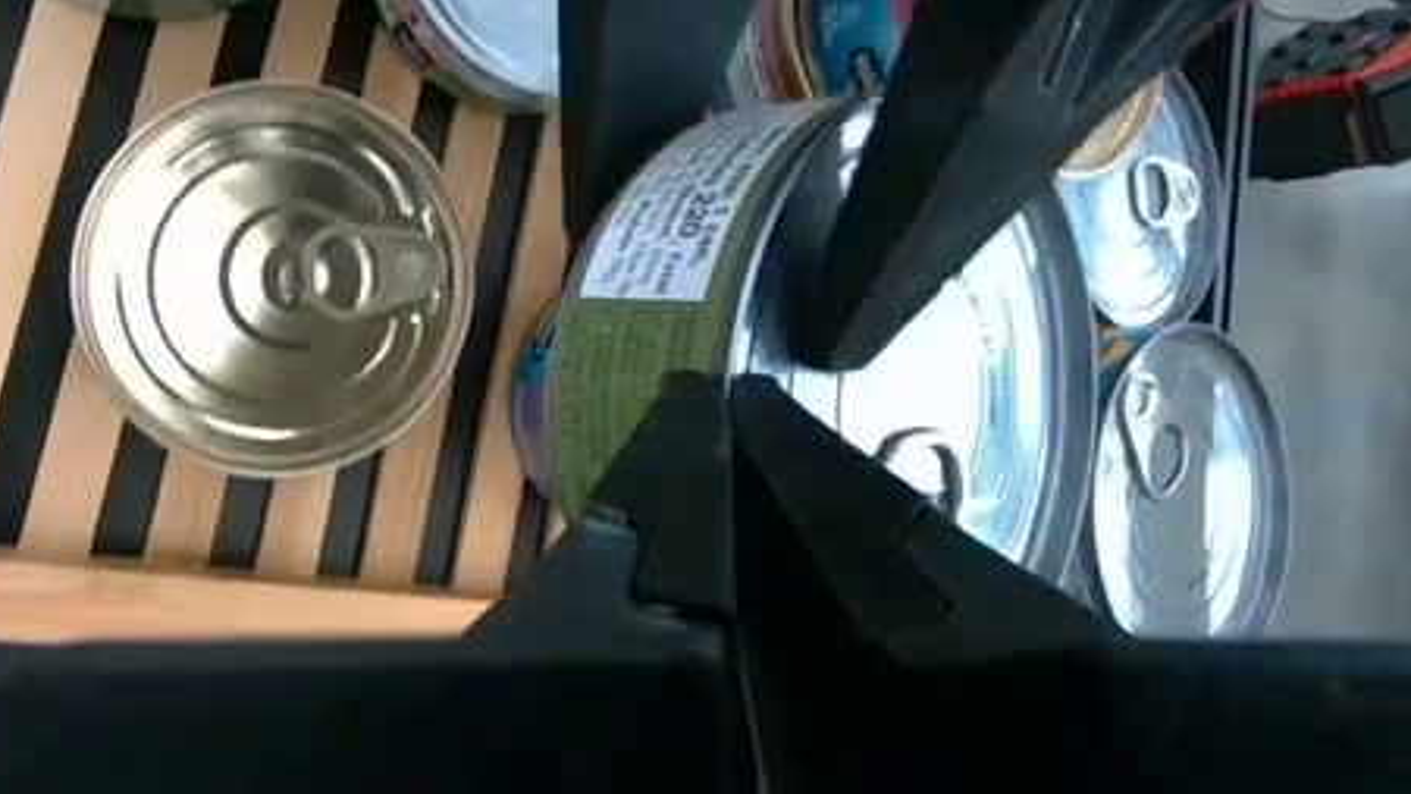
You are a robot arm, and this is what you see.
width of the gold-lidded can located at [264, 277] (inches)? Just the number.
3.5
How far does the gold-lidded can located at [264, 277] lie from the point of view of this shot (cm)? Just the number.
23.1
